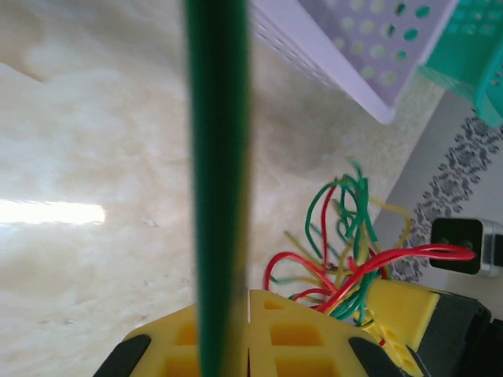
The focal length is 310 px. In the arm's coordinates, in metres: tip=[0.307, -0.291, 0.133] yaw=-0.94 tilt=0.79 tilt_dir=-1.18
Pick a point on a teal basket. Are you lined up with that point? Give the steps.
Teal basket: pixel (465, 63)
Where the gripper would land, going straight down: (92, 161)
Gap right in the picture ≈ 0.274 m
Gap up in the picture ≈ 0.023 m
Picture right, in the arm's axes = (cos(yaw), sin(yaw)) = (cos(-0.94), sin(-0.94)) = (0.590, -0.808)
Picture up, in the arm's axes = (-sin(yaw), cos(yaw)) = (0.808, 0.590)
Move = gap right · picture right + gap up · picture up = 0.274 · (0.590, -0.808) + 0.023 · (0.808, 0.590) = (0.180, -0.208) m
Target = tip + move = (0.307, -0.291) + (0.180, -0.208) = (0.487, -0.499) m
Distance to move = √(0.180² + (-0.208)²) = 0.275 m
Lined up (within 0.02 m)? 0.275 ≥ 0.02, so no
